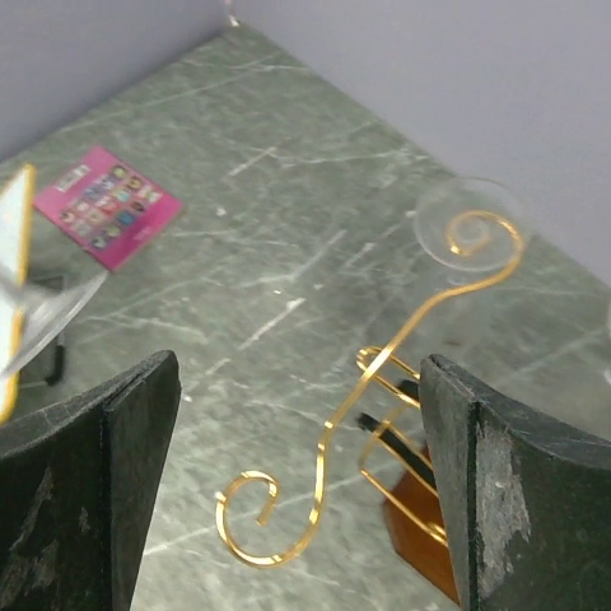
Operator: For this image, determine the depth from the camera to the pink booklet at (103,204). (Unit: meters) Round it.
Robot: 0.70 m
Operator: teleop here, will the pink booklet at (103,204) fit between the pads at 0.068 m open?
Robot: nope
